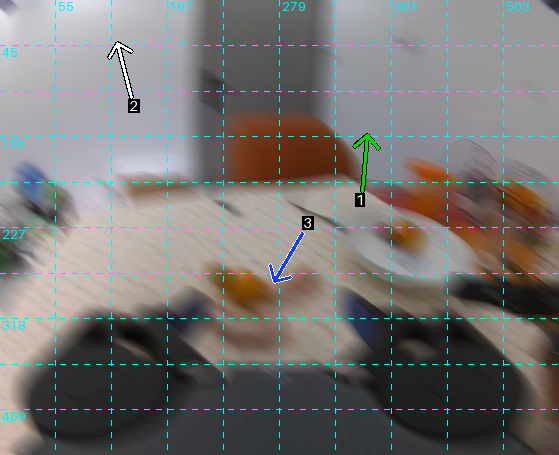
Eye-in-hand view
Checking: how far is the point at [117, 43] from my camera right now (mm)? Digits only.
1075
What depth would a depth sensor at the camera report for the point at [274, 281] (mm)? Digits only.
289
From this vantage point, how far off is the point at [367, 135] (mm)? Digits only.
1321
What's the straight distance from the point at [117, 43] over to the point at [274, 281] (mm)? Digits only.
1788
